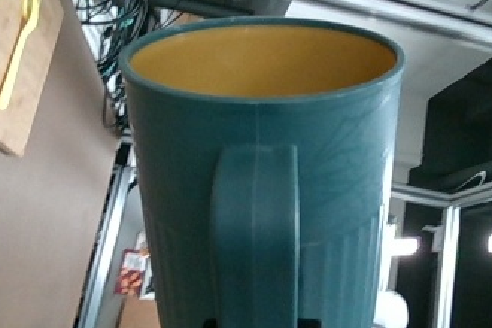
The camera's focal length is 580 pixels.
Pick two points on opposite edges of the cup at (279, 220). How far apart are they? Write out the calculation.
True span ≈ 6.5 cm
Edge pixels: (147, 241), (384, 205)
Span in the image = √((384 - 147)² + (241 - 205)²) = 240 px
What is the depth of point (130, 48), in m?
0.153
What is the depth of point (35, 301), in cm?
120.7
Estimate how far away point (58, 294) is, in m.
1.450
